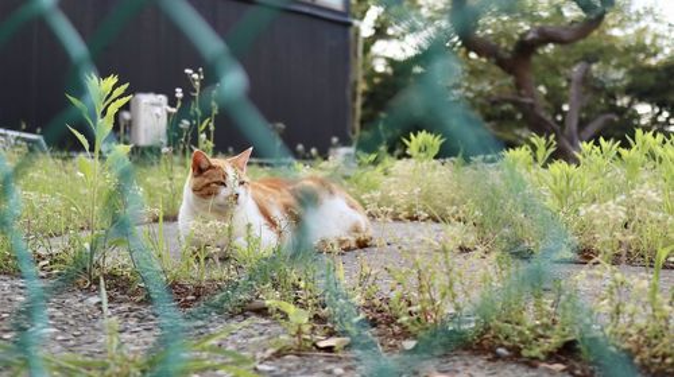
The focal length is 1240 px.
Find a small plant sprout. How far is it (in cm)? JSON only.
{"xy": [101, 131], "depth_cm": 229.8}
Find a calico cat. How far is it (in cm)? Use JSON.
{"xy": [270, 206], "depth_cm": 306.1}
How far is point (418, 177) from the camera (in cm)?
401.6
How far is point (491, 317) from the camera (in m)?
2.099
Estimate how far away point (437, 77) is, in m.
1.529
